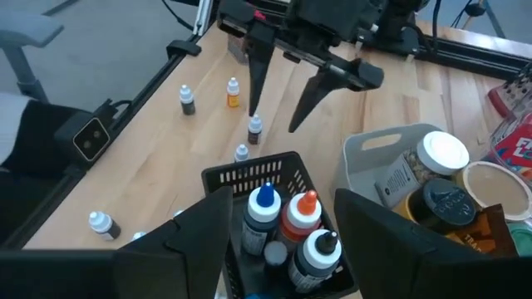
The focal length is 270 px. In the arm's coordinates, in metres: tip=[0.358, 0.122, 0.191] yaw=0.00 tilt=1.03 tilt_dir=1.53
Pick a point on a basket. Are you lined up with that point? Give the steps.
Basket: pixel (279, 169)
Going straight down, the gripper lands at: (258, 296)
Error right in the picture ≈ 0.020 m
Error up in the picture ≈ 0.130 m
Picture right, in the arm's axes = (cos(yaw), sin(yaw)) = (cos(0.00), sin(0.00)) = (1.000, 0.000)
Picture up, in the arm's axes = (-sin(yaw), cos(yaw)) = (0.000, 1.000)
Move = error right × picture right + error up × picture up = 0.020 × (1.000, 0.000) + 0.130 × (0.000, 1.000) = (0.020, 0.130) m
Goal = tip + move = (0.358, 0.122) + (0.020, 0.130) = (0.378, 0.252) m
Length of the move = √(0.020² + 0.130²) = 0.132 m
Lined up (within 0.02 m)? 0.132 ≥ 0.02, so no
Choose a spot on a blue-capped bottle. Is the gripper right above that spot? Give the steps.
Blue-capped bottle: pixel (261, 212)
Going straight down, the gripper lands at: (258, 296)
Error right in the picture ≈ -0.004 m
Error up in the picture ≈ 0.046 m
Picture right, in the arm's axes = (cos(yaw), sin(yaw)) = (cos(0.00), sin(0.00)) = (1.000, 0.000)
Picture up, in the arm's axes = (-sin(yaw), cos(yaw)) = (0.000, 1.000)
Move = error right × picture right + error up × picture up = -0.004 × (1.000, 0.000) + 0.046 × (0.000, 1.000) = (-0.004, 0.046) m
Goal = tip + move = (0.358, 0.122) + (-0.004, 0.046) = (0.354, 0.168) m
Length of the move = √((-0.004)² + 0.046²) = 0.046 m
Lined up (within 0.02 m)? 0.046 ≥ 0.02, so no
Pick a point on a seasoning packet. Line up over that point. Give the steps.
Seasoning packet: pixel (485, 235)
Going straight down, the gripper lands at: (258, 296)
Error right in the picture ≈ 0.172 m
Error up in the picture ≈ 0.027 m
Picture right, in the arm's axes = (cos(yaw), sin(yaw)) = (cos(0.00), sin(0.00)) = (1.000, 0.000)
Picture up, in the arm's axes = (-sin(yaw), cos(yaw)) = (0.000, 1.000)
Move = error right × picture right + error up × picture up = 0.172 × (1.000, 0.000) + 0.027 × (0.000, 1.000) = (0.172, 0.027) m
Goal = tip + move = (0.358, 0.122) + (0.172, 0.027) = (0.530, 0.149) m
Length of the move = √(0.172² + 0.027²) = 0.174 m
Lined up before moving (within 0.02 m)? 0.174 ≥ 0.02, so no
